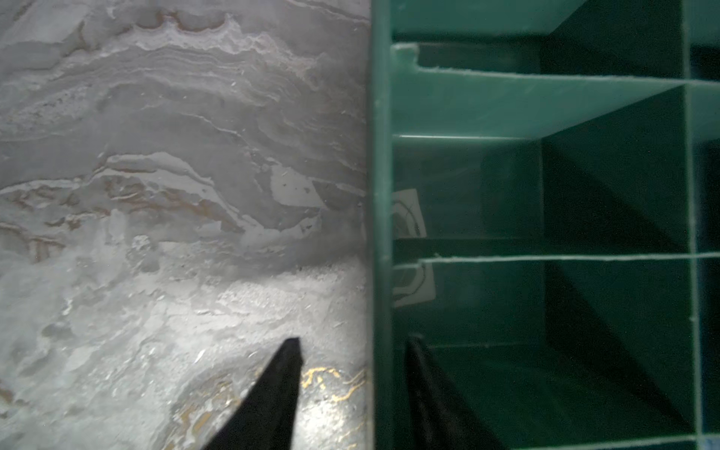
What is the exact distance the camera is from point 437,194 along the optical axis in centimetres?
16.3

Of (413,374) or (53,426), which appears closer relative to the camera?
(413,374)

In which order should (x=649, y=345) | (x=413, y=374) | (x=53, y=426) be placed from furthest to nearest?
(x=53, y=426) → (x=649, y=345) → (x=413, y=374)

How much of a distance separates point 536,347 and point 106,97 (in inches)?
11.64

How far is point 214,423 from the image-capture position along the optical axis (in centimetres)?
14.6

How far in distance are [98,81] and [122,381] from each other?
16.1 centimetres

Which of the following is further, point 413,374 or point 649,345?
point 649,345

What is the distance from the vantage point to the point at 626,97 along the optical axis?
4.25 inches

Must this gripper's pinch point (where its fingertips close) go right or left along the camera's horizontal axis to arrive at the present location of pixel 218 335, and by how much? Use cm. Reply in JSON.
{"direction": "left", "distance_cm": 7.8}

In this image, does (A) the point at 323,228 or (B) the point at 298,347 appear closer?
(B) the point at 298,347

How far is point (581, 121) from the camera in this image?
0.14 m

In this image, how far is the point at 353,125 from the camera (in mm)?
158

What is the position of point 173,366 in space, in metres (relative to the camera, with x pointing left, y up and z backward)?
(0.104, -0.083, -0.145)

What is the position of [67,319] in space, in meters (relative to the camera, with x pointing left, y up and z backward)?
(0.160, -0.057, -0.141)

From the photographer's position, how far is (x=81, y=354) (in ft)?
0.46

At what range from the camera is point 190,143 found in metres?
0.15

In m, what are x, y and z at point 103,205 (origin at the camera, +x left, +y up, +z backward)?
(0.143, 0.003, -0.144)

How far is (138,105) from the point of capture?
148 millimetres

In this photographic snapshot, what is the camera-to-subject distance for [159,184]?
0.15m

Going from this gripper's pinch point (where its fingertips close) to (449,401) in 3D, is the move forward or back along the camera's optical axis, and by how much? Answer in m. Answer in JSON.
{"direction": "back", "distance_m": 0.030}

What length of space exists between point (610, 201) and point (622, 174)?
1.3cm

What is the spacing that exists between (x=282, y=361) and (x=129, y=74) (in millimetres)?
175

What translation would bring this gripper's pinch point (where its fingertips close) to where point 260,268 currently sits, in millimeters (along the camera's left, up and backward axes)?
(55, 19, -56)

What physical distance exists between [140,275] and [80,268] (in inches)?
1.28

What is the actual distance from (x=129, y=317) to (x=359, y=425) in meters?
0.15

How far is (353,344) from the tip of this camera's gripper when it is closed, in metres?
0.06

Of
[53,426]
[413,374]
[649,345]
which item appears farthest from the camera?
[53,426]
